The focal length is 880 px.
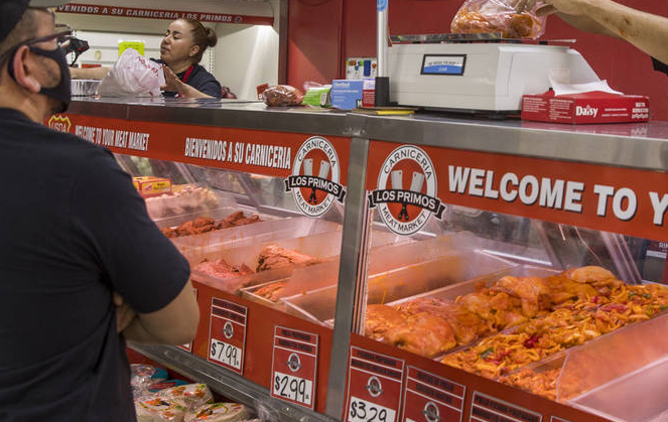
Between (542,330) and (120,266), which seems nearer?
(120,266)

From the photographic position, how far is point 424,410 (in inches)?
73.6

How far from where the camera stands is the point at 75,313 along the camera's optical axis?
1321mm

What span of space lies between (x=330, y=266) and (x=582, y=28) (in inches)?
36.3

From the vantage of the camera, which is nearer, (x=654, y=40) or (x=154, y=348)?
(x=654, y=40)

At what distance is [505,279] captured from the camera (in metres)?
2.28

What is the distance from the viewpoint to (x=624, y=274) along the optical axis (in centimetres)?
218

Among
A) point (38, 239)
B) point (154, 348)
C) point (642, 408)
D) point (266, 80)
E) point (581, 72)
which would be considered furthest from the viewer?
point (266, 80)

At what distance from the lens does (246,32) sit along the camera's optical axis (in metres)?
8.61

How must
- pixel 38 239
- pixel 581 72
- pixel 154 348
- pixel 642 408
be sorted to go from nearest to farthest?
1. pixel 38 239
2. pixel 642 408
3. pixel 581 72
4. pixel 154 348

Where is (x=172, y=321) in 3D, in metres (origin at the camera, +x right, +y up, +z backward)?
(-0.26, -0.18, -1.41)

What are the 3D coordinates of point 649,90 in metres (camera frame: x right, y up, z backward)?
(1.94, 0.75, -5.44)

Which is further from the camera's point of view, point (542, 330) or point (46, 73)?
point (542, 330)

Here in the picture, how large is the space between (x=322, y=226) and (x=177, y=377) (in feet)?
2.54

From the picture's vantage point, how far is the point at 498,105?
1.94 m

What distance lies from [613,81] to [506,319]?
153 inches

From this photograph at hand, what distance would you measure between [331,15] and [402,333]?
611 cm

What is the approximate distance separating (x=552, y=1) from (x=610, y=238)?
58 cm

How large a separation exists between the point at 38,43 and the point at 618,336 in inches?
49.8

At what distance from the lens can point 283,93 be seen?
2.63 m

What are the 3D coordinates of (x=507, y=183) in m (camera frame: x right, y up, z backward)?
(0.34, 0.05, -1.72)

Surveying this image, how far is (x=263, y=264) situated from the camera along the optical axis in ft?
8.72

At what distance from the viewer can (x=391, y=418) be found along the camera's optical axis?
6.41 ft
